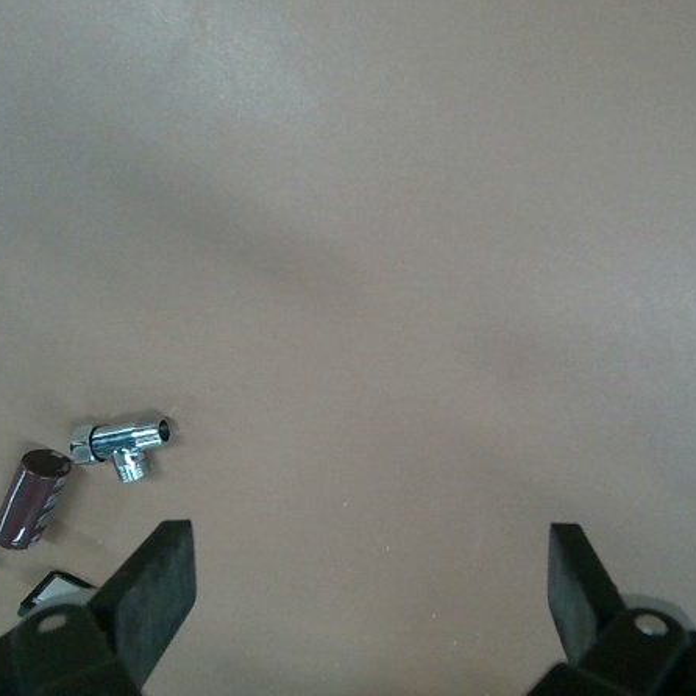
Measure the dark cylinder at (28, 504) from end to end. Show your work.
Real span ≈ 6.7 cm
Endpoints: (10, 548), (52, 449)
Span in the image = √((52 - 10)² + (548 - 449)²) = 108 px
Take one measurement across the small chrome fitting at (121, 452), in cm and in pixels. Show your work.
Real span ≈ 3.7 cm
Endpoints: (119, 425), (124, 481)
Span in the image = √((124 - 119)² + (481 - 425)²) = 56 px
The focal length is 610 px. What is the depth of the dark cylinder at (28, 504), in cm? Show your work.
Distance = focal length · real span / span in the image = 610 · 6.7 / 108 = 37.8 cm
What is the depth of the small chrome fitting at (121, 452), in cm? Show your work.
Distance = focal length · real span / span in the image = 610 · 3.7 / 56 = 40.3 cm
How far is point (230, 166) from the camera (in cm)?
36.3
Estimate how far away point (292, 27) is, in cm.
34.7
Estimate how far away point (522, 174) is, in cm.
35.5
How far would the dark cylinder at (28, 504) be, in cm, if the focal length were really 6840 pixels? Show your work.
Distance = focal length · real span / span in the image = 6840 · 6.7 / 108 = 424.3 cm
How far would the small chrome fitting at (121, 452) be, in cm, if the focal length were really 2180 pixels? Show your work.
Distance = focal length · real span / span in the image = 2180 · 3.7 / 56 = 144.0 cm
